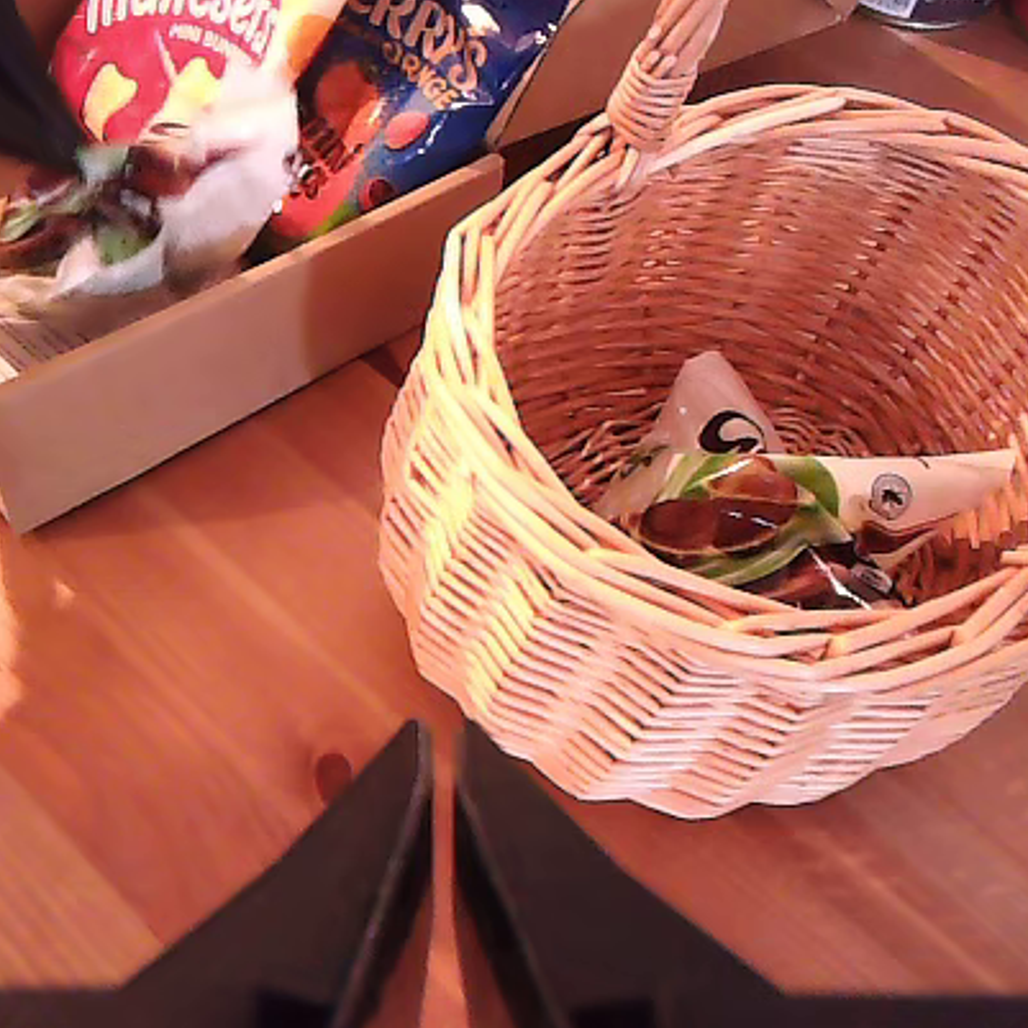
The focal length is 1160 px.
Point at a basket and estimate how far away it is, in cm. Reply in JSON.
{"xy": [903, 275], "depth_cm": 37.3}
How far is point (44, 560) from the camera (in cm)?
37.9
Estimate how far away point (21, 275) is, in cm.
38.5
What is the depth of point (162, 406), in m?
0.380
